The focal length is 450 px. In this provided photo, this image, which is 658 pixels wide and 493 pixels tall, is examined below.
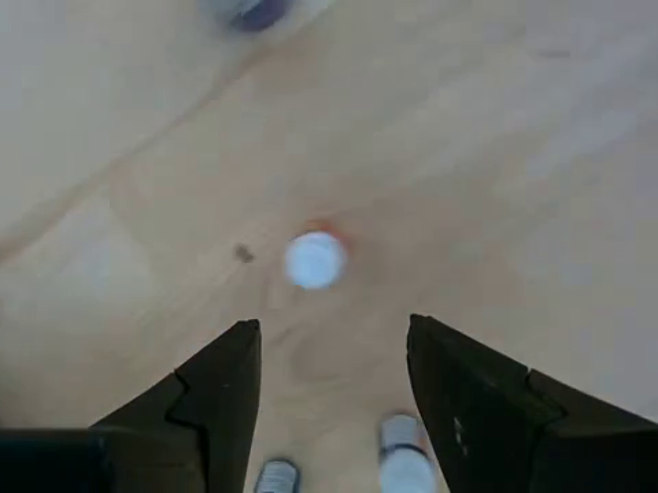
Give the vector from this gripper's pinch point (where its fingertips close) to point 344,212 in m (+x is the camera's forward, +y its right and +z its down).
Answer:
(0.063, 0.006, -0.033)

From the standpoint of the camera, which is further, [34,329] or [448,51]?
[34,329]

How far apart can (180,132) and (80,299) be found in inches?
3.46

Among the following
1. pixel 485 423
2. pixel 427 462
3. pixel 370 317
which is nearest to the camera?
pixel 485 423

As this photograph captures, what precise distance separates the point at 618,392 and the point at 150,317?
0.617 ft

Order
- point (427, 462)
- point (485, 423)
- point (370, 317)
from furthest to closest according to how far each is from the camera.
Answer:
point (370, 317) > point (427, 462) > point (485, 423)

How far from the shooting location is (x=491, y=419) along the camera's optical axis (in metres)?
0.071

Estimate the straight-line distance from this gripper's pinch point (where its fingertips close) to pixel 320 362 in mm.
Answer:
78

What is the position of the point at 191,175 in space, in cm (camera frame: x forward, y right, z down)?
(17.5, -5.6, -2.8)

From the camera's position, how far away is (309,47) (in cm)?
16.4

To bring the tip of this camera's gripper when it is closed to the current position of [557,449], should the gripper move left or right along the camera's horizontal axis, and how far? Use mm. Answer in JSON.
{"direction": "right", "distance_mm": 28}

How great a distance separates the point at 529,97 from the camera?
0.161 m

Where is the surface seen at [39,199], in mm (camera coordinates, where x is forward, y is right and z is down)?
(182, -127, -21)

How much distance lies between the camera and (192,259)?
0.181 metres

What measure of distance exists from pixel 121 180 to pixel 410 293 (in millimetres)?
126

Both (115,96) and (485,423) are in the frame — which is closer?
(485,423)

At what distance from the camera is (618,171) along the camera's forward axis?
0.534 ft

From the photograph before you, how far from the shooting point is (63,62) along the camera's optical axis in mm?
172

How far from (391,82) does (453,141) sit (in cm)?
3.1

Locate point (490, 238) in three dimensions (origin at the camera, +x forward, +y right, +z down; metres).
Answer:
(0.170, 0.059, -0.003)

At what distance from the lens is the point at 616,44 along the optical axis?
0.513ft

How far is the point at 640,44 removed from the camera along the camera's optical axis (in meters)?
0.156

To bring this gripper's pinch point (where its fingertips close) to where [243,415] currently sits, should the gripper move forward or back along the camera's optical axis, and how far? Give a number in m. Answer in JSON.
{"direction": "back", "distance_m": 0.028}

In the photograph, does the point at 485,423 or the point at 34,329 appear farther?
the point at 34,329

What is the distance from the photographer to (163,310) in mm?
185

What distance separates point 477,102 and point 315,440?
148mm

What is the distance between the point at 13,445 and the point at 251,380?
58 mm
